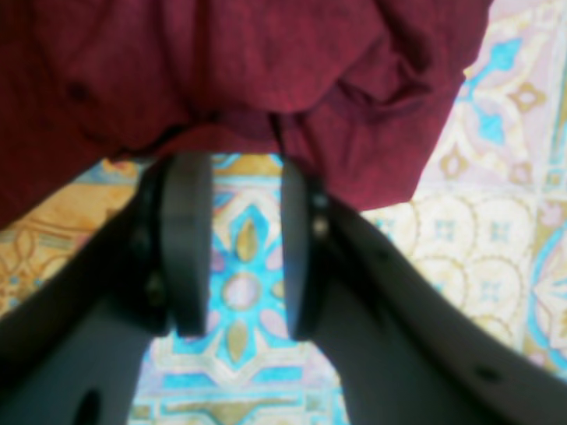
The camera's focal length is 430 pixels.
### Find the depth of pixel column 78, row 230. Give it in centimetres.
15.9 centimetres

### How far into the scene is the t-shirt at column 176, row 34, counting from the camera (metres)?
0.148 metres

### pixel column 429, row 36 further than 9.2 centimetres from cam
Yes

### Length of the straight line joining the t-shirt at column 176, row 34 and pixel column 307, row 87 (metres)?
0.051 metres

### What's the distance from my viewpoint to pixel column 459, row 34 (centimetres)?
18.4 centimetres

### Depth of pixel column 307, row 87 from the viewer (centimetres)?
16.1 centimetres

